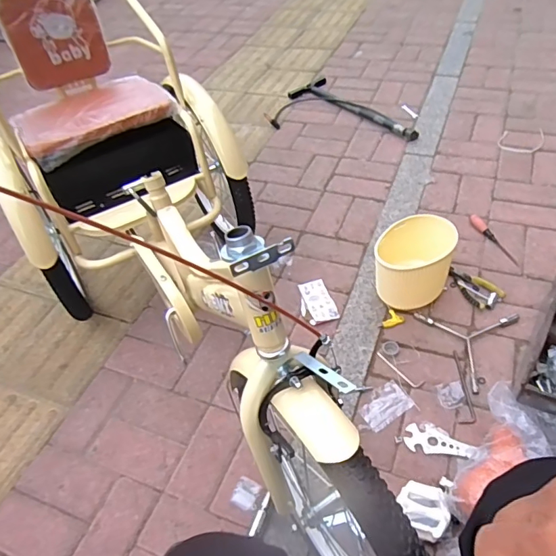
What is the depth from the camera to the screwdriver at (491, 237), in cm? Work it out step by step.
Opposite edges: (469, 215), (518, 265)
Actual span across the view ≈ 19.4 cm
Span in the image = √((518 - 469)² + (265 - 215)²) = 70 px
Focal length ≈ 470 px
Distance = focal length · actual span / span in the image = 470 · 19.4 / 70 = 130.3 cm
